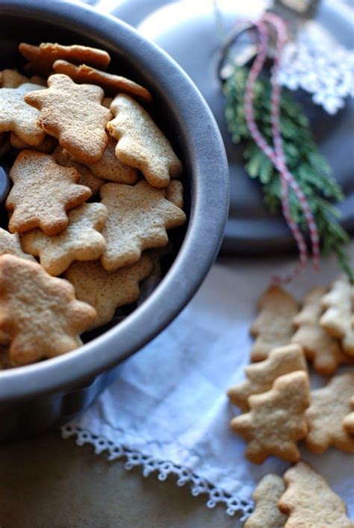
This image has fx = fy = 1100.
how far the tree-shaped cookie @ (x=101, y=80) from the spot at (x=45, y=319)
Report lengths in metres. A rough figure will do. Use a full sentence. The tree-shaped cookie @ (x=101, y=80) and the spot at (x=45, y=319) are 0.15 m apart.
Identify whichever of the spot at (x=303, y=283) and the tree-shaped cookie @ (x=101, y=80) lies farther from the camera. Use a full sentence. Of the spot at (x=303, y=283) and the tree-shaped cookie @ (x=101, y=80), the more distant from the viewpoint is the spot at (x=303, y=283).
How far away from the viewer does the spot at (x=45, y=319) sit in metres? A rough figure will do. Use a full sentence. Along the camera's viewing axis, the spot at (x=45, y=319) is 0.61 m out.
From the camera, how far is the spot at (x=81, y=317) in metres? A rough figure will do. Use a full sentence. Looking through the camera, the spot at (x=81, y=317) is about 0.61 m away.
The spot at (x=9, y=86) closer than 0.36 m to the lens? nope
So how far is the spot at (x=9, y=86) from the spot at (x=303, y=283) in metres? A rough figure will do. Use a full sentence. The 3D distance between the spot at (x=9, y=86) and the spot at (x=303, y=283) comes to 0.27 m.
